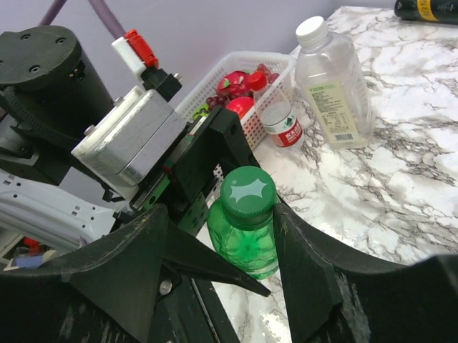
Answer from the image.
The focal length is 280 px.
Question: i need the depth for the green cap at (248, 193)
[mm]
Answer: Roughly 144 mm from the viewpoint.

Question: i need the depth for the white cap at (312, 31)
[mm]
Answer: Roughly 363 mm from the viewpoint.

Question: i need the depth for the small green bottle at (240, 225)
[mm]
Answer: Roughly 152 mm from the viewpoint.

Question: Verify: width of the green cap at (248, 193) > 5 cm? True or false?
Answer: False

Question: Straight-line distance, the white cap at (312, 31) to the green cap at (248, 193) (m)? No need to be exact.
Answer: Straight line: 0.31 m.

